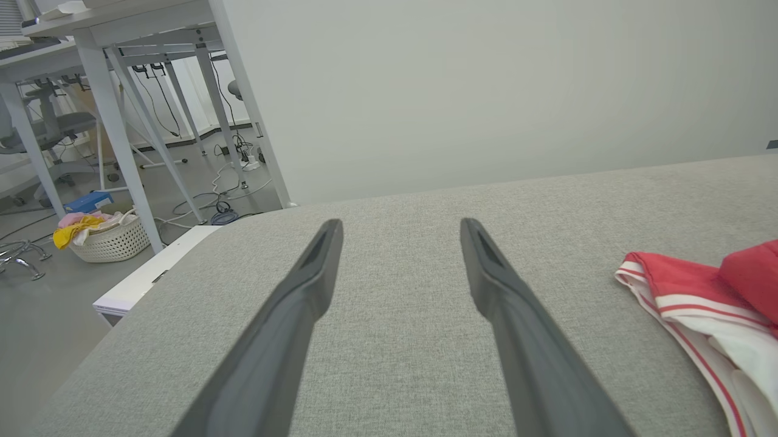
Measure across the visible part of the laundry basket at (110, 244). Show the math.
True size ≈ 12.7 cm
Endpoints: (103, 231), (120, 260)
Apparent size = √((120 - 103)² + (260 - 231)²) = 34 px
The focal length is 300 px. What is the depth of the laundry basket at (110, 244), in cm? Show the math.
Distance = focal length × true size / apparent size = 300 × 12.7 / 34 = 112.1 cm
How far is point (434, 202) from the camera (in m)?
0.426
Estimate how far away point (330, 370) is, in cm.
22.6
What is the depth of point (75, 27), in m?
0.708
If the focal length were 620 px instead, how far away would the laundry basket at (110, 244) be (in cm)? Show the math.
Distance = focal length × true size / apparent size = 620 × 12.7 / 34 = 231.6 cm
